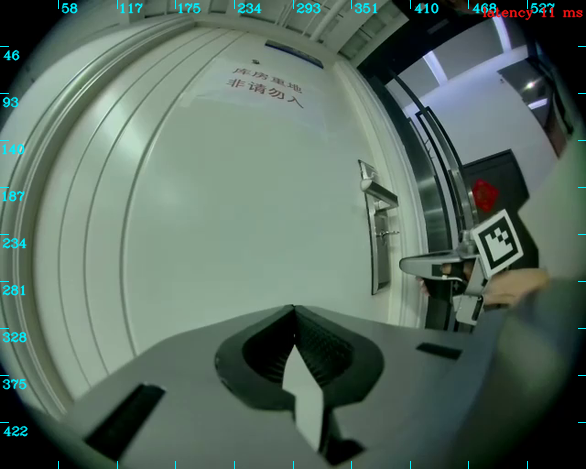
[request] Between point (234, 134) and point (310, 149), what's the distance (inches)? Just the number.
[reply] 5.9
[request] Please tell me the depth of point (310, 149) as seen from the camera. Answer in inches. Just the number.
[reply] 10.2
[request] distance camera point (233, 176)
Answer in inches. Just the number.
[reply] 7.3
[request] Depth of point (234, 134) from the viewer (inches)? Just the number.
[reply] 7.6
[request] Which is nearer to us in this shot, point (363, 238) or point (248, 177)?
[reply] point (248, 177)
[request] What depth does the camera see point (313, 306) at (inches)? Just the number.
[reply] 8.2
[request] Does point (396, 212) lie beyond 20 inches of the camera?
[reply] no
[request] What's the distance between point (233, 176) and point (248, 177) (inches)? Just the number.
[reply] 0.9
